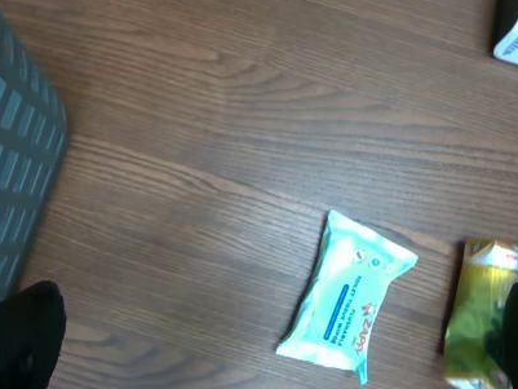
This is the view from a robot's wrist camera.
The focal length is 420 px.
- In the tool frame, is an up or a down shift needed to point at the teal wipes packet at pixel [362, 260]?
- Move the gripper down.
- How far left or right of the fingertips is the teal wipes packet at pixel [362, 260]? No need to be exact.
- 8 cm right, roughly.
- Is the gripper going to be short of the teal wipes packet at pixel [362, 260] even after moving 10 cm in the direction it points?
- yes
